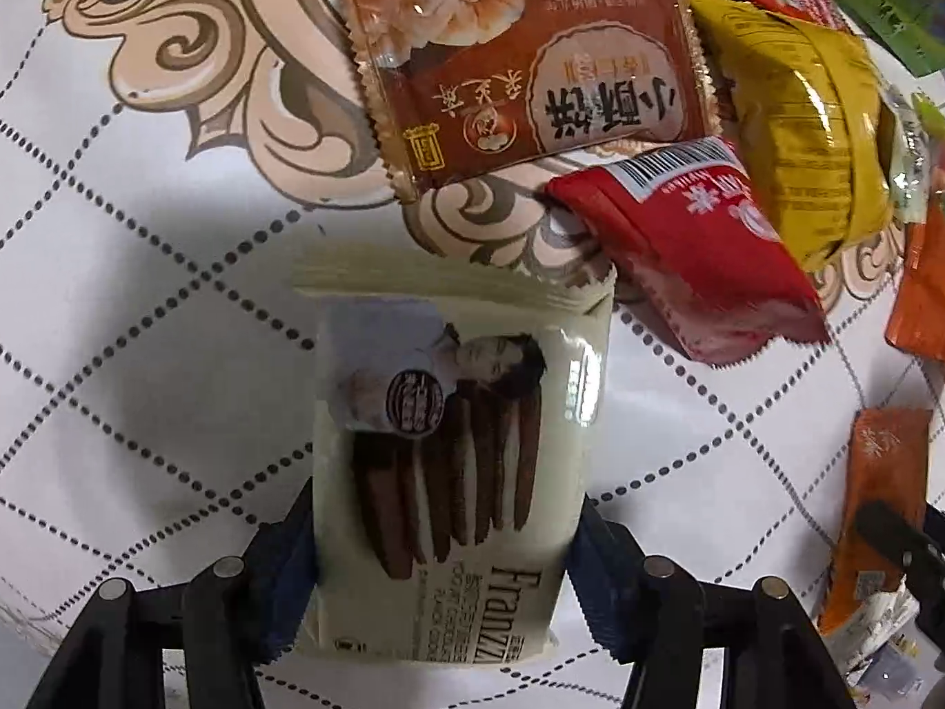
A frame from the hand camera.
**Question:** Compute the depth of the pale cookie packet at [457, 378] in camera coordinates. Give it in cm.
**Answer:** 8.3cm

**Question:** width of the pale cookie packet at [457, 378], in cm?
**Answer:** 5.8cm

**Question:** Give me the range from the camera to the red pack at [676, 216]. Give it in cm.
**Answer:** 9.1cm

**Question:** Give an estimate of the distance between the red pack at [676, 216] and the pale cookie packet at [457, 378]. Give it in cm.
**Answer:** 7.0cm

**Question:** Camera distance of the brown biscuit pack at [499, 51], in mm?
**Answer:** 85mm

